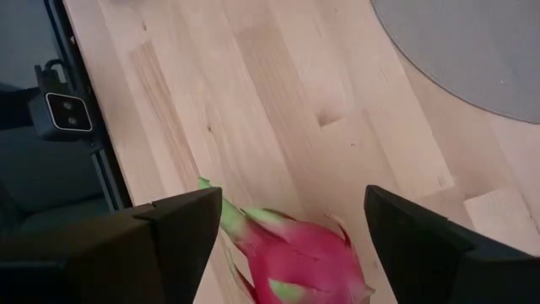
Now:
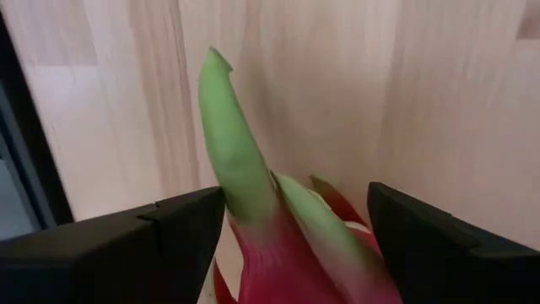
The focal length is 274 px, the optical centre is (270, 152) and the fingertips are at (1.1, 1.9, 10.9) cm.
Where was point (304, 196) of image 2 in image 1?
[261, 210]
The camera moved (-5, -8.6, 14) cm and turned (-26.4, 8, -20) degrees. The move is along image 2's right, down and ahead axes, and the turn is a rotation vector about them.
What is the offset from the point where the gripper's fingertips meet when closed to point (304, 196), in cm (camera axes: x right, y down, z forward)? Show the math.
Same point in image 1: (261, 210)
Lens distortion: small
Without the rotation = (261, 210) rotated by (26.4, -8, 20) degrees = (225, 70)
Parallax in y = 70 - 196 = -126 px
Pixels from centre = 70 - 152 = -82 px
Depth = (focal length * move down - pixels from centre * move ahead) / parallax = (274 * (-8.6) - (-82) * 14) / (-126) = (-2356.4 - (-1148)) / (-126) = -1208.4 / (-126) = 9.6 cm
Right of the camera = (x - centre x) * depth / focal length = (304 - 270) * 9.6 / 274 = 1.2 cm
Down from the camera = (y - centre y) * depth / focal length = (196 - 152) * 9.6 / 274 = 1.5 cm
Offset = (right, down, depth) - fingertips = (1.2, 1.5, 9.6) - (1.1, 1.9, 10.9) = (0.1, -0.4, -1.3) cm
If I closed now, would that point be between the fingertips? yes
